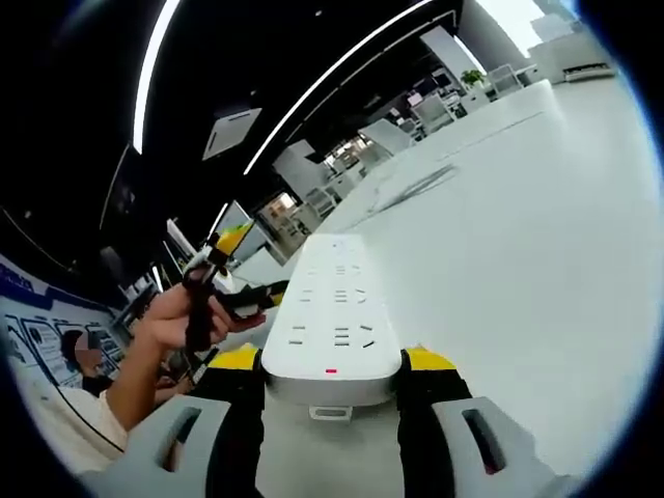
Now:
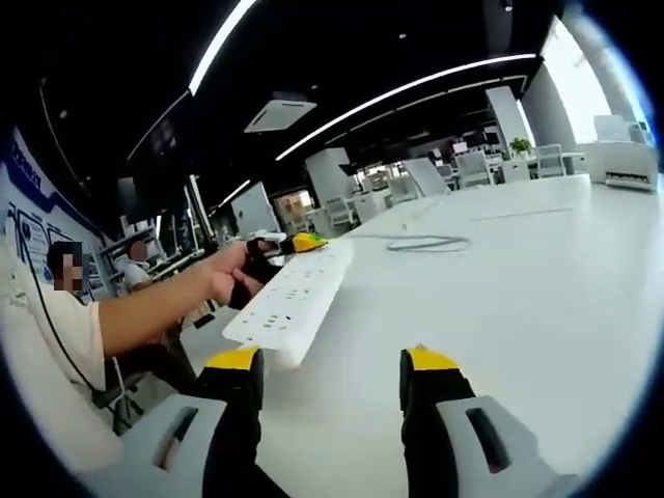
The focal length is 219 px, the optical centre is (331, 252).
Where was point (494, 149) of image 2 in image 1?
[448, 90]
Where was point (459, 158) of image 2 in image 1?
[416, 109]
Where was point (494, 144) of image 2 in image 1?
[446, 85]
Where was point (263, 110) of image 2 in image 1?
[212, 133]
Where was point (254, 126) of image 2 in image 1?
[210, 150]
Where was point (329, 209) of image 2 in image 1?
[310, 201]
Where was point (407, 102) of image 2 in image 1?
[348, 74]
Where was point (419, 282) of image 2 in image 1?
[400, 243]
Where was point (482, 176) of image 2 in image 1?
[445, 118]
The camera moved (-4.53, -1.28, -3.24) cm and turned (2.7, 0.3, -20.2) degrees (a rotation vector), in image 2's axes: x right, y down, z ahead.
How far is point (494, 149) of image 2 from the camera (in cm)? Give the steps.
In image 1: (448, 90)
Lens distortion: too large to triangulate
Depth ≈ 403.7 cm
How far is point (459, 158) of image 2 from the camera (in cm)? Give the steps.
In image 1: (416, 109)
Lens distortion: too large to triangulate
Depth ≈ 247.7 cm
